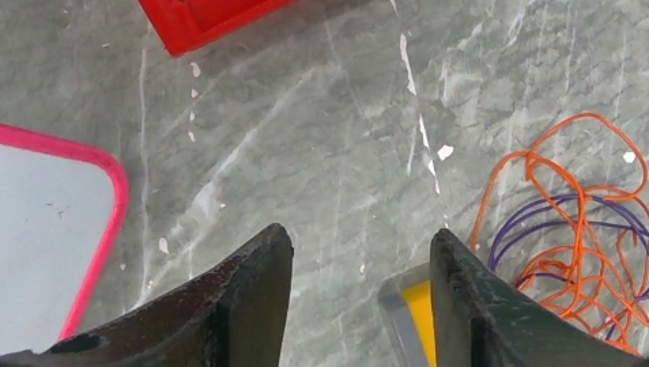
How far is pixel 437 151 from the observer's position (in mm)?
300

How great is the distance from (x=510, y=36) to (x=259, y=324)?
246 mm

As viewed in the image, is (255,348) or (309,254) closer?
(255,348)

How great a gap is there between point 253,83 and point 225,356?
8.32 inches

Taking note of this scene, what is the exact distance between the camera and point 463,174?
11.95 inches

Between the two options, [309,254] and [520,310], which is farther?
[309,254]

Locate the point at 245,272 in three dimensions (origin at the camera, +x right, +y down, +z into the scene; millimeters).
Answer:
(-14, 16, 109)

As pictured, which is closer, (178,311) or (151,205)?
(178,311)

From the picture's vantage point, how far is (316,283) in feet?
0.969

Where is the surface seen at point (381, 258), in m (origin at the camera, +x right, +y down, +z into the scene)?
(0.030, 0.038, 0.300)

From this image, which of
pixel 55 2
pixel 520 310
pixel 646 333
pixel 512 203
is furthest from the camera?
pixel 646 333

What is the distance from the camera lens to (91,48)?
0.270 m

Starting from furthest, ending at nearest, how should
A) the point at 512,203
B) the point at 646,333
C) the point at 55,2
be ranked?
the point at 646,333 > the point at 512,203 > the point at 55,2

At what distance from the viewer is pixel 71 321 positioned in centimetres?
24.3

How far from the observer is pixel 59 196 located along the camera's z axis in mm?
216

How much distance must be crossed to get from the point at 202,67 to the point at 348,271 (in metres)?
0.122

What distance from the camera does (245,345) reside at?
3.79 inches

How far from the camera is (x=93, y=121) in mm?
273

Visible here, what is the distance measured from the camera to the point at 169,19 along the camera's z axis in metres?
0.232

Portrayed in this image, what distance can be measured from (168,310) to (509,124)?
251 mm

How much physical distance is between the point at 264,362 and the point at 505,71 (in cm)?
23.7

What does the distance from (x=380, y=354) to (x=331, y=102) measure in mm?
131

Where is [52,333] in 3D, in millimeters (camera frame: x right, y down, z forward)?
(-104, 58, 237)
